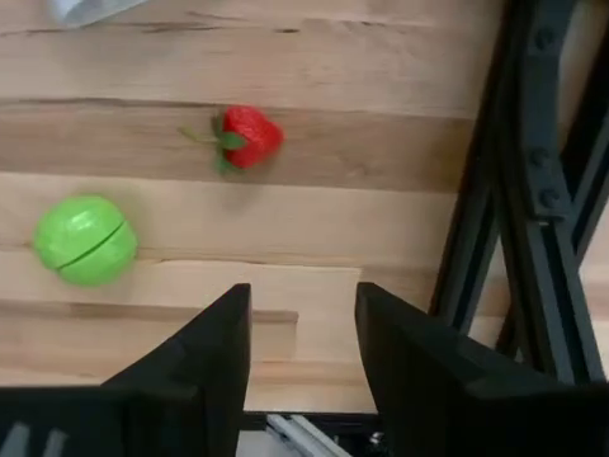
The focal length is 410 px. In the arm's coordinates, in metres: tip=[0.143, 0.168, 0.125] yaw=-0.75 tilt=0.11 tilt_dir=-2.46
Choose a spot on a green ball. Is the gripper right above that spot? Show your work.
Green ball: at (85, 239)
Where the gripper would land: (293, 151)
Offset right in the image ≈ -0.108 m
Offset up in the image ≈ -0.034 m
Image right, in the arm's axes = (cos(yaw), sin(yaw)) = (cos(-0.75), sin(-0.75)) = (0.732, -0.682)
Image up, in the arm's axes = (-sin(yaw), cos(yaw)) = (0.682, 0.732)
Move = offset right · image right + offset up · image up = -0.108 · (0.732, -0.682) + (-0.034) · (0.682, 0.732) = (-0.102, 0.049) m
New position = tip + move = (0.143, 0.168) + (-0.102, 0.049) = (0.041, 0.217) m
Distance to move = √((-0.102)² + 0.049²) = 0.113 m
Lined up (within 0.02 m)? 0.113 ≥ 0.02, so no
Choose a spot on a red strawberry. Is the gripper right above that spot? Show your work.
Red strawberry: at (245, 135)
Where the gripper would land: (293, 151)
Offset right in the image ≈ -0.025 m
Offset up in the image ≈ 0.016 m
Image right, in the arm's axes = (cos(yaw), sin(yaw)) = (cos(-0.75), sin(-0.75)) = (0.732, -0.682)
Image up, in the arm's axes = (-sin(yaw), cos(yaw)) = (0.682, 0.732)
Move = offset right · image right + offset up · image up = -0.025 · (0.732, -0.682) + 0.016 · (0.682, 0.732) = (-0.007, 0.029) m
New position = tip + move = (0.143, 0.168) + (-0.007, 0.029) = (0.136, 0.197) m
Distance to move = √((-0.007)² + 0.029²) = 0.030 m
Lined up (within 0.02 m)? 0.030 ≥ 0.02, so no
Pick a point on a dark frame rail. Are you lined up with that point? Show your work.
Dark frame rail: at (517, 191)
Where the gripper would land: (293, 151)
Offset right in the image ≈ 0.101 m
Offset up in the image ≈ -0.003 m
Image right, in the arm's axes = (cos(yaw), sin(yaw)) = (cos(-0.75), sin(-0.75)) = (0.732, -0.682)
Image up, in the arm's axes = (-sin(yaw), cos(yaw)) = (0.682, 0.732)
Move = offset right · image right + offset up · image up = 0.101 · (0.732, -0.682) + (-0.003) · (0.682, 0.732) = (0.072, -0.071) m
New position = tip + move = (0.143, 0.168) + (0.072, -0.071) = (0.215, 0.097) m
Distance to move = √(0.072² + (-0.071)²) = 0.101 m
Lined up (within 0.02 m)? 0.101 ≥ 0.02, so no
